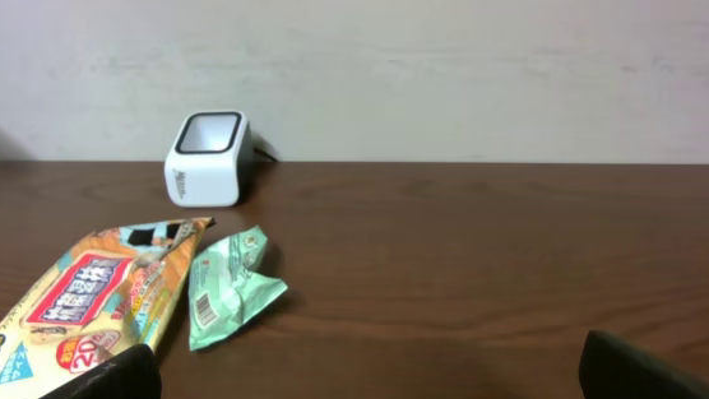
[request] Find: distance between gripper tips and the barcode at 204,311.
A. 45.8 in
B. 4.5 in
C. 9.8 in
D. 21.2 in
[reply] C. 9.8 in
[request] What lateral offset do the fingertips have to make up to be aligned with the green packet at 232,292?
A. 3.9 in to the left
B. 3.9 in to the right
[reply] A. 3.9 in to the left
[request] Depth reading at the green packet at 232,292?
A. 26.6 in
B. 12.3 in
[reply] B. 12.3 in
